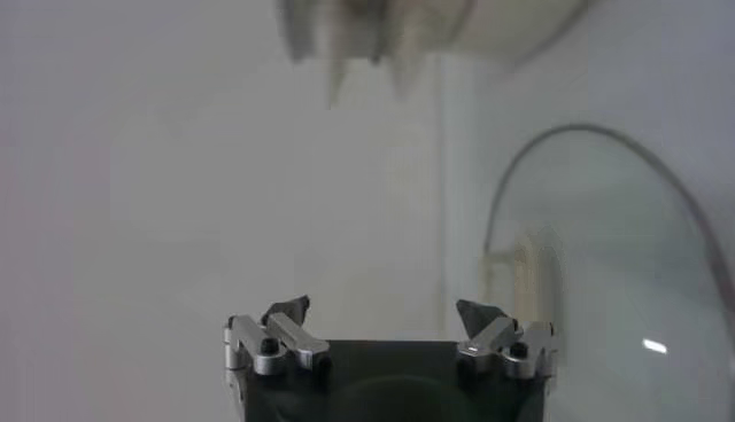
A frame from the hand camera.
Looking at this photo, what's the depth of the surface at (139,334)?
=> I'd say 60.1 centimetres.
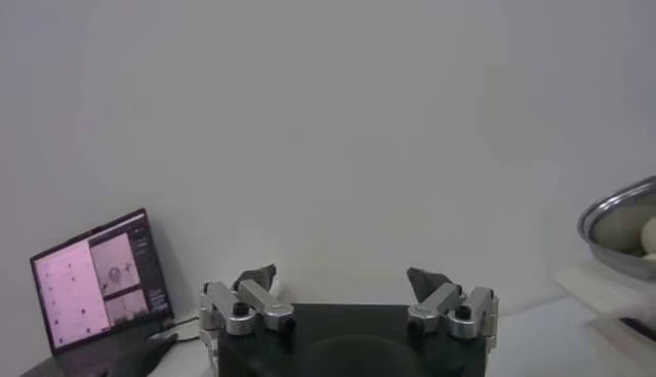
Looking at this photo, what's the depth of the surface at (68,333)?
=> I'd say 78.2 centimetres.
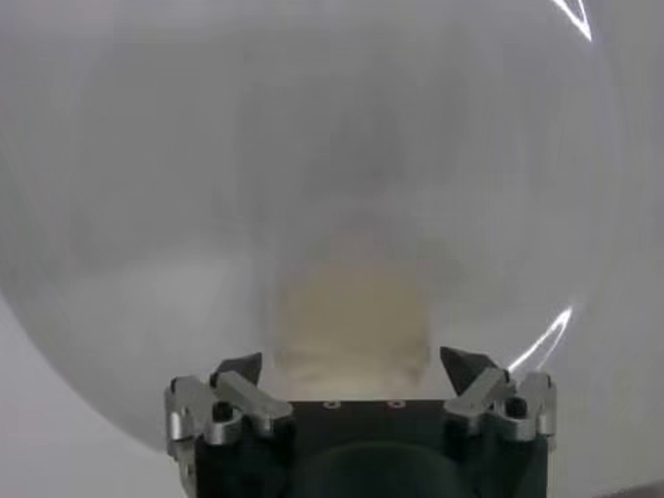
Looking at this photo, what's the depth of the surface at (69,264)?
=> I'd say 20.3 centimetres.
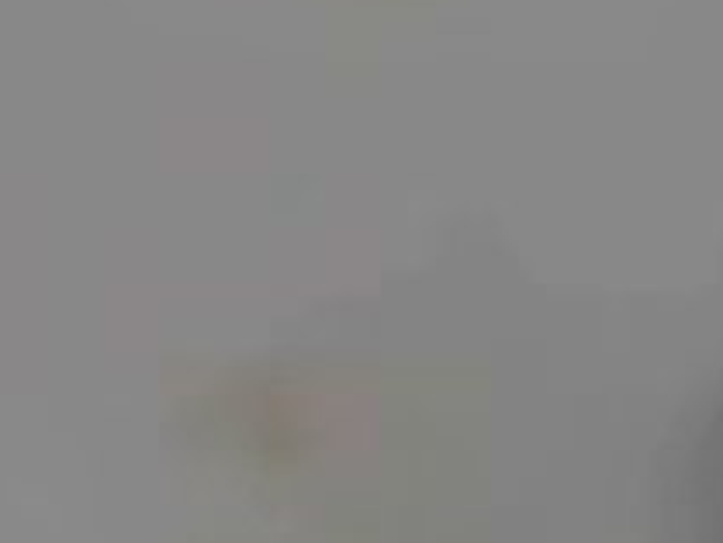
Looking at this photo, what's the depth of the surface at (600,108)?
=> I'd say 80.5 centimetres.
